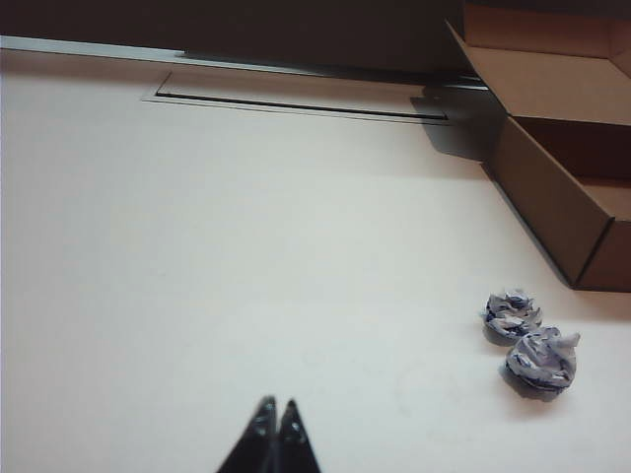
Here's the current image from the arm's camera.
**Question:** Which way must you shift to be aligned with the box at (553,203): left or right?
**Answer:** Right.

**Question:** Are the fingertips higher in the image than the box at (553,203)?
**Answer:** No.

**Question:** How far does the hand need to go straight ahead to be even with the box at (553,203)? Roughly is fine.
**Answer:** 27 centimetres.

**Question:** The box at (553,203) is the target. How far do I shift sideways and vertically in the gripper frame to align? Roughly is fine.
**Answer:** 19 centimetres to the right, 7 centimetres down.

